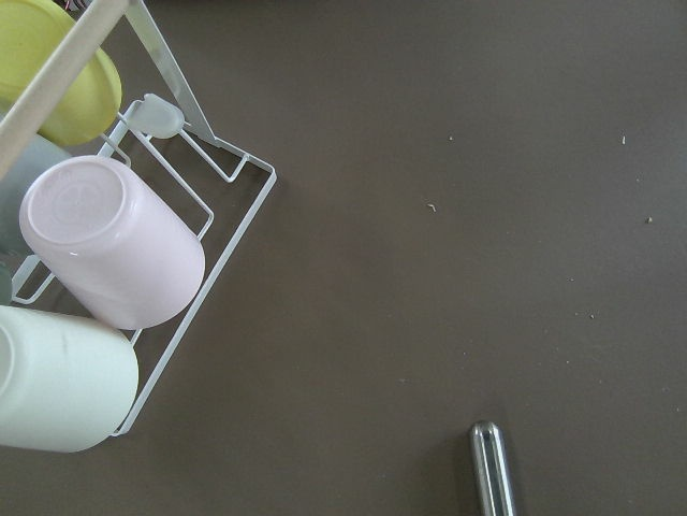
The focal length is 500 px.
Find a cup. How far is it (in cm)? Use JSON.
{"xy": [68, 368], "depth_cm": 23.7}
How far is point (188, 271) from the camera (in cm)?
28.4
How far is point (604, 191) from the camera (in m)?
0.411
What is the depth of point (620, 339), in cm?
38.3
